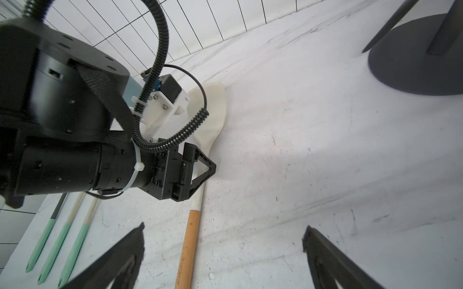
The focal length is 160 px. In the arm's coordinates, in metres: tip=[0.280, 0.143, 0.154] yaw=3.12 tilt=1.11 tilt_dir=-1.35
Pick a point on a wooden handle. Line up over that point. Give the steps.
Wooden handle: pixel (187, 257)
Going straight down, the gripper lands at: (274, 249)
Offset right in the image ≈ -0.120 m
Offset up in the image ≈ -0.007 m
Image right, in the arm's axes = (cos(yaw), sin(yaw)) = (cos(3.12), sin(3.12)) = (-1.000, 0.022)
Image up, in the arm's axes = (-sin(yaw), cos(yaw)) = (-0.022, -1.000)
Move = offset right * image right + offset up * image up = -0.120 * (-1.000, 0.022) + (-0.007) * (-0.022, -1.000) = (0.120, 0.004) m
Goal = tip + move = (0.280, 0.143) + (0.120, 0.004) = (0.400, 0.147) m
Distance to move = sqrt(0.120^2 + 0.004^2) = 0.120 m
Already lined up (within 0.02 m)? 0.120 >= 0.02, so no
